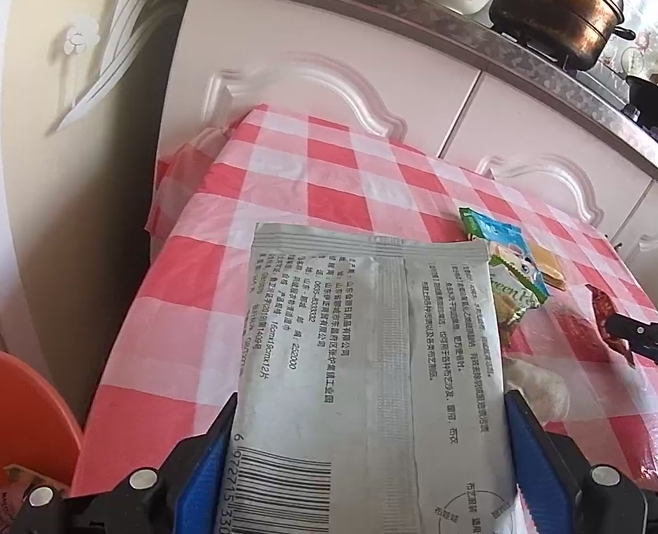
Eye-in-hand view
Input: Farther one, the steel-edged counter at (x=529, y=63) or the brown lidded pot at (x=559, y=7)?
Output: That's the brown lidded pot.
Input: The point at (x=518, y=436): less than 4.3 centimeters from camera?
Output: No
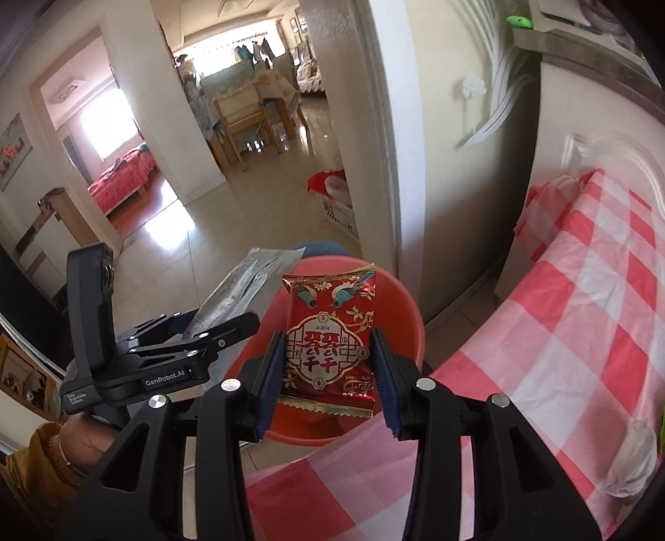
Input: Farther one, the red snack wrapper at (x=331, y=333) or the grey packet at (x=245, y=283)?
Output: That's the grey packet.
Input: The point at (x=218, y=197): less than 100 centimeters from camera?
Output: No
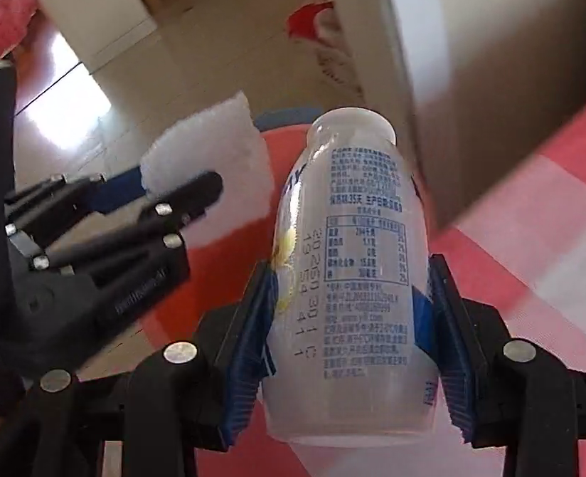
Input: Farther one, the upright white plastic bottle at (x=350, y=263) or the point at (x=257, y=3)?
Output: That's the point at (x=257, y=3).
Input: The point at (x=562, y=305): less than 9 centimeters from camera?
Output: No
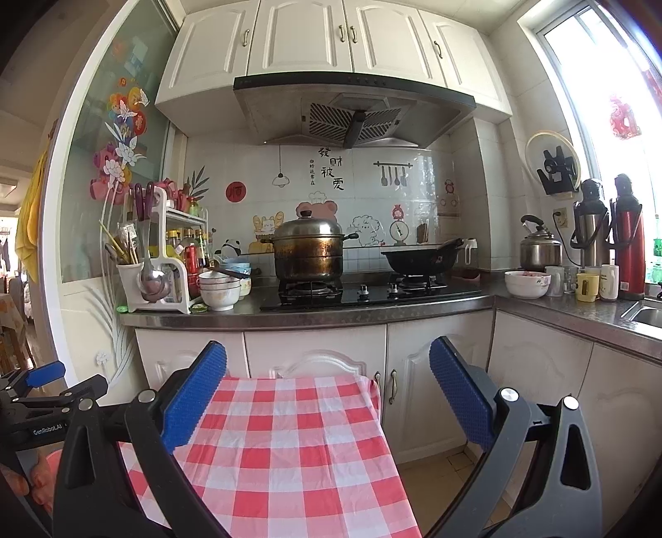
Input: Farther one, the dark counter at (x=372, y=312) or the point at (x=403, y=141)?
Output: That's the point at (x=403, y=141).
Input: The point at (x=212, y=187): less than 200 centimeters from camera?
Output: Yes
